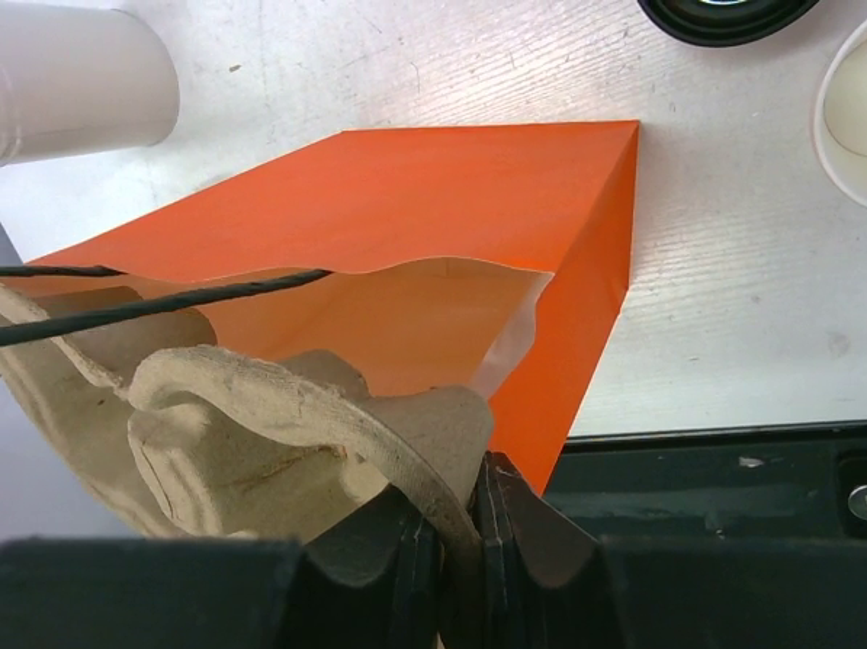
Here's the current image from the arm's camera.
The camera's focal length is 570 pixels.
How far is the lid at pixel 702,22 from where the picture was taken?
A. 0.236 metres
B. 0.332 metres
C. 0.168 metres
A. 0.236 metres

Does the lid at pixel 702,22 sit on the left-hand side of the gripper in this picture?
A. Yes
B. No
B. No

